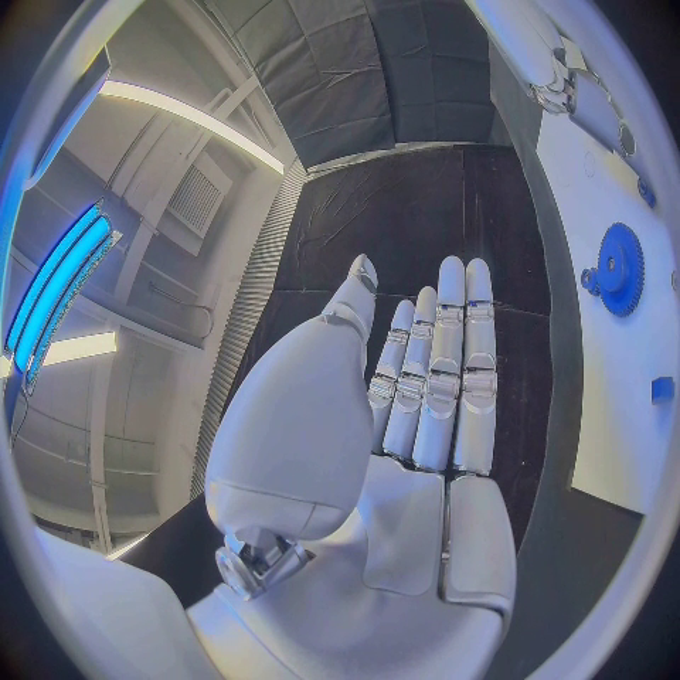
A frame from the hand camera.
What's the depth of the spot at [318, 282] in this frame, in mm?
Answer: About 960 millimeters from the camera.
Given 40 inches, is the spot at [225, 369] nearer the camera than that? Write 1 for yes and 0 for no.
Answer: 0
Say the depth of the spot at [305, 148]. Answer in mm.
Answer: Approximately 1038 millimeters.
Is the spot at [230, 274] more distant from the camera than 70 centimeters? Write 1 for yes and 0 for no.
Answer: 1
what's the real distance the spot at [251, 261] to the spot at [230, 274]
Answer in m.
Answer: I'd say 0.266 meters.
